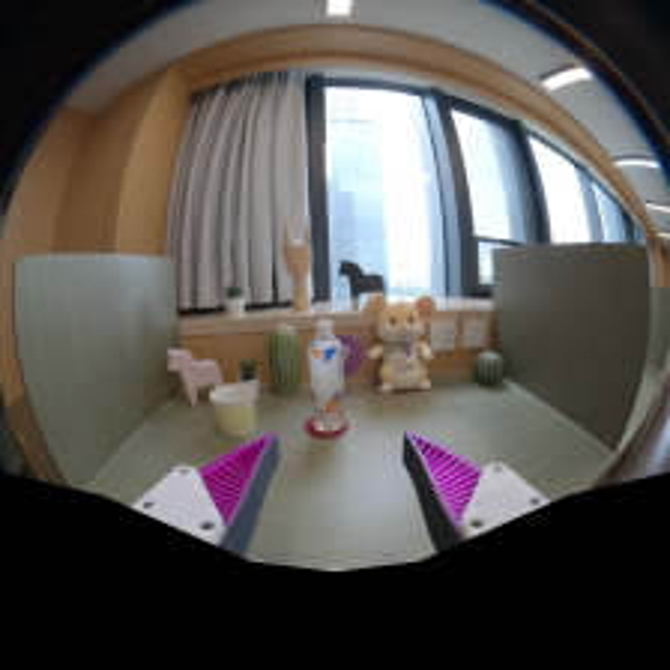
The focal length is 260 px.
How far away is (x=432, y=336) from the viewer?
0.738 m

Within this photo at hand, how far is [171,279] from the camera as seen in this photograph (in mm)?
646

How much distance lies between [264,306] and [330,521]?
881mm

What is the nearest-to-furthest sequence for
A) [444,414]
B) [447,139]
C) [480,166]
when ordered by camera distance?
[444,414] < [447,139] < [480,166]

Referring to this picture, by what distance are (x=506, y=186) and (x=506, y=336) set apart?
129.7 centimetres

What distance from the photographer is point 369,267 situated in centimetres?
130.4

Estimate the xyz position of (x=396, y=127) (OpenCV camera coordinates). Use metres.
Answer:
(0.361, -1.235, 1.156)

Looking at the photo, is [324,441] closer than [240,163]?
Yes

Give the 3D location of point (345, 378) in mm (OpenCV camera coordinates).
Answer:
(28, 129, 759)

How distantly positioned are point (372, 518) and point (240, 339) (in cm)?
59.1

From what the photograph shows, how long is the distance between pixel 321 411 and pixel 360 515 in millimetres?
228

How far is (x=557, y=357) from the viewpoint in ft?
1.441

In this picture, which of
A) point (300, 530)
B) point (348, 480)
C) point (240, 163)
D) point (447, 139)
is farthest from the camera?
point (447, 139)

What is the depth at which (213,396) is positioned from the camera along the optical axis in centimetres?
48.9

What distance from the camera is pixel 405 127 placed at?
1.163 m

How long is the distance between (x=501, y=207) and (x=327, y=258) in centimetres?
117.3

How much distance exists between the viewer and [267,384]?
0.752 meters

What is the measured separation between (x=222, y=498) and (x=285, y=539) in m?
0.250

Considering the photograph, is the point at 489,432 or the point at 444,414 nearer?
the point at 489,432

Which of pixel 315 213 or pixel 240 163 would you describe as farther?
pixel 315 213

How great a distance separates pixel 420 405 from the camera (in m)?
0.587

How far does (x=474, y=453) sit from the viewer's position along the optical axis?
14.92 inches

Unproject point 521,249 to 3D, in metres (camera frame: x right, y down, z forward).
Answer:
(0.499, -0.226, 0.540)
